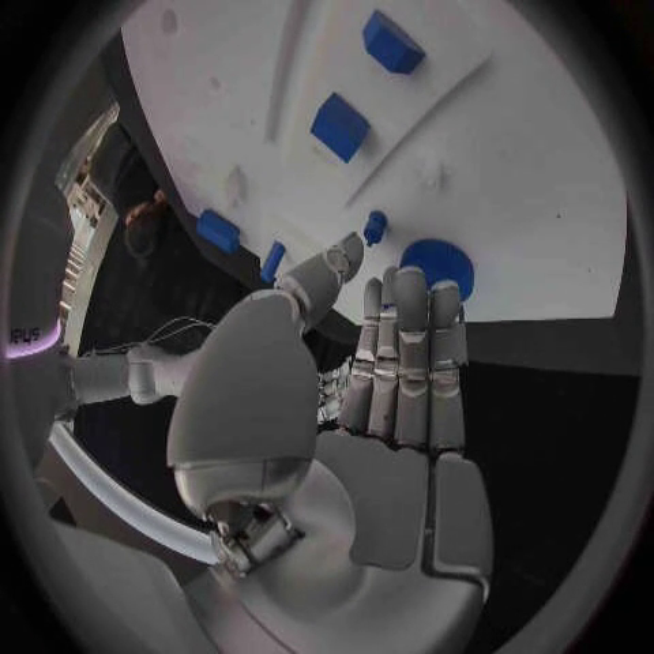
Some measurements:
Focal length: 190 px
The distance between the lens and the round blue disc at [439, 263] is 12 centimeters.
Seen from the camera, of the point at [357, 157] and the small blue peg at [375, 225] the further one is the small blue peg at [375, 225].
When the point at [425, 138] and the point at [228, 161] are compared by camera distance, the farther is the point at [228, 161].
The z-distance from the camera to the point at [209, 146] is 11 centimeters.
distance from the round blue disc at [439, 263] to the small blue peg at [375, 225] is roughly 5 centimeters
Seen from the camera, the point at [269, 213] lies at a depth of 17 centimeters.
